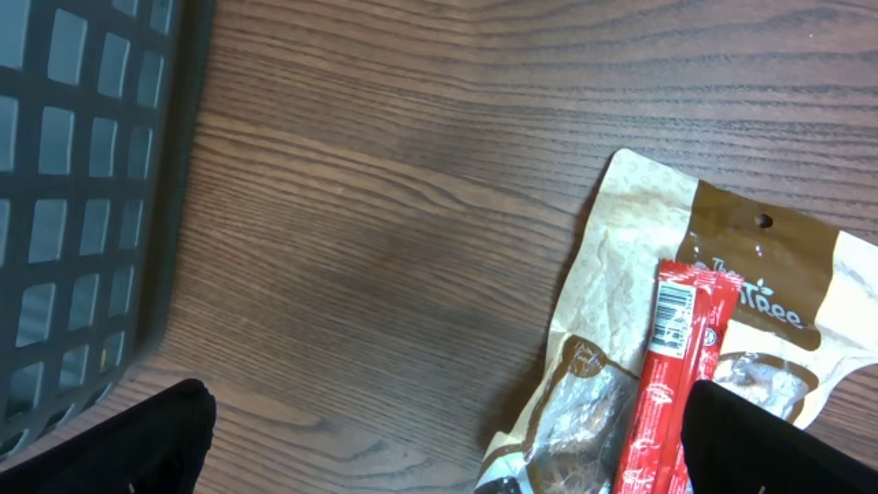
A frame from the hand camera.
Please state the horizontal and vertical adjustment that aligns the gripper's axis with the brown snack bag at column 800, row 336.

6.6 inches to the right and 2.2 inches down

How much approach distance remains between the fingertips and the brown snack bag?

3.8 inches

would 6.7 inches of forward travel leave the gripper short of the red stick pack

nope

